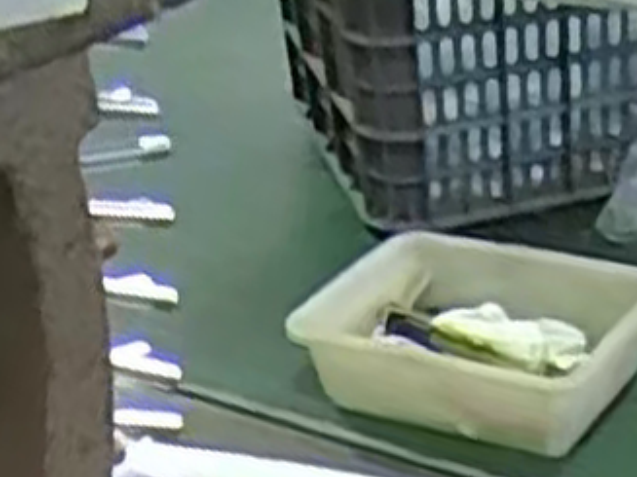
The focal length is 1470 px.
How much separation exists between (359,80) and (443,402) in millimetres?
403

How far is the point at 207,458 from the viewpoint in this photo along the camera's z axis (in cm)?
99.3

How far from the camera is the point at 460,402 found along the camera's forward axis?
1012mm

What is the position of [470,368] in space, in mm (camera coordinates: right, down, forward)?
(103, 88, 991)

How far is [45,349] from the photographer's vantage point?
0.237m

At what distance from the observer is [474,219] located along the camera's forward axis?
4.491 ft

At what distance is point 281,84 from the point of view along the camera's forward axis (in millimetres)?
1736

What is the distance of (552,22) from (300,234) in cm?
32.2

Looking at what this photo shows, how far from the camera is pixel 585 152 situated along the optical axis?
1.369 m

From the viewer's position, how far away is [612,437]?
1003mm

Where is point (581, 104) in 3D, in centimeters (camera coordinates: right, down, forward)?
(24.1, -12.4, 134.2)

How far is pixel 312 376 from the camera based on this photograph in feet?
3.615

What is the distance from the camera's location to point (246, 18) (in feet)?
5.657

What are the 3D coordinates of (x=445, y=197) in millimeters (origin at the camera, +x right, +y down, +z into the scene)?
(116, -37, 1350)
